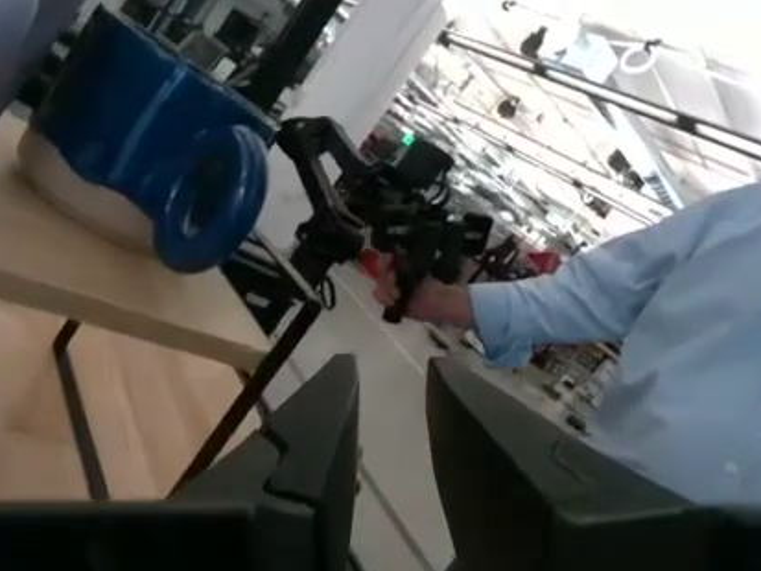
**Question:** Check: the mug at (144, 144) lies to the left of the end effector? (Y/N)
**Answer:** Y

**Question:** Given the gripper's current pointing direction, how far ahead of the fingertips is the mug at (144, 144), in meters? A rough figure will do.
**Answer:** 0.18

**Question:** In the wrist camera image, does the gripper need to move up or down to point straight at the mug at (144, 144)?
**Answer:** up

